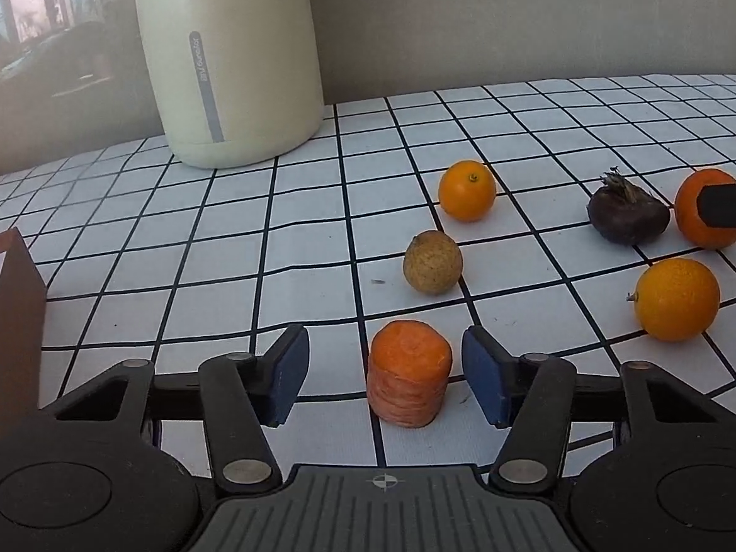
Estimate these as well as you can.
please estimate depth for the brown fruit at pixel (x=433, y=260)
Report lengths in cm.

About 19.8 cm

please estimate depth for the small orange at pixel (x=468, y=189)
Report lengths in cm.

About 23.5 cm

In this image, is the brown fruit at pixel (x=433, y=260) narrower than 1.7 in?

Yes

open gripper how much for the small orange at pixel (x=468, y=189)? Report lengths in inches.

About 1.2 in

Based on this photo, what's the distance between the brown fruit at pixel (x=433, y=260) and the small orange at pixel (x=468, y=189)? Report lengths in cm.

About 5.4 cm

